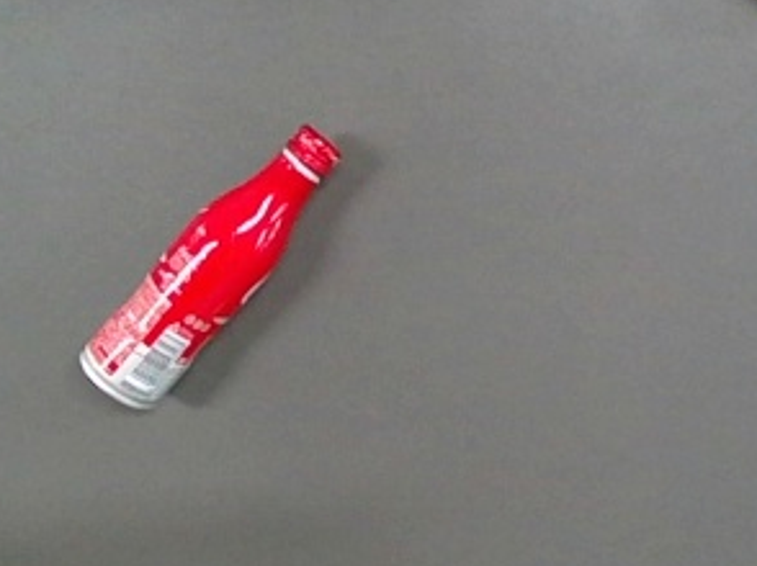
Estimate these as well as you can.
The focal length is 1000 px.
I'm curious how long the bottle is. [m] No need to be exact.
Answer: 0.18
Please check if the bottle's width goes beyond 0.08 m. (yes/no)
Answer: no
